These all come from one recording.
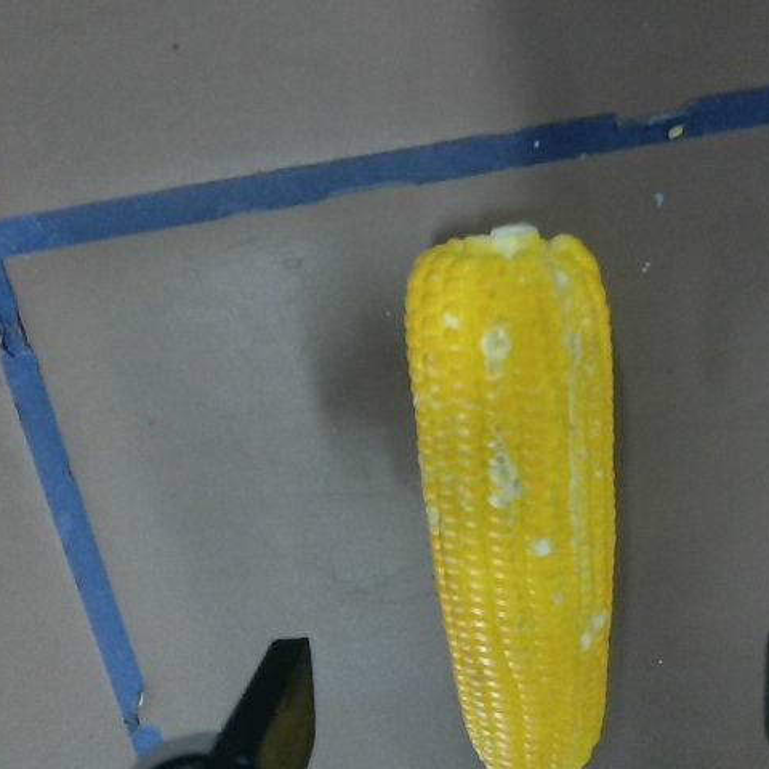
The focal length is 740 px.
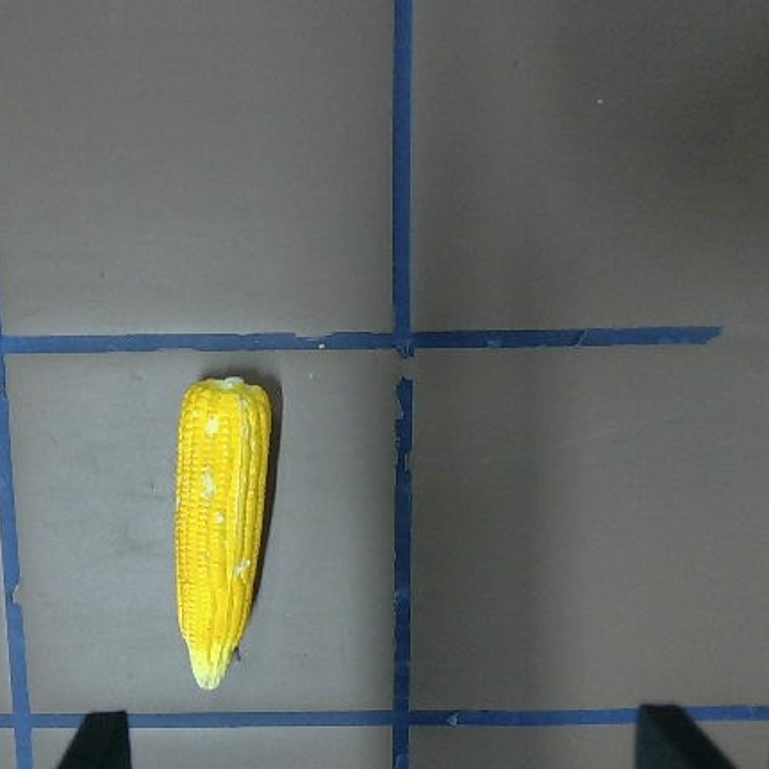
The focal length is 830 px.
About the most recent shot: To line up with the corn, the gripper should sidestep left.
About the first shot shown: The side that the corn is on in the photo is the right.
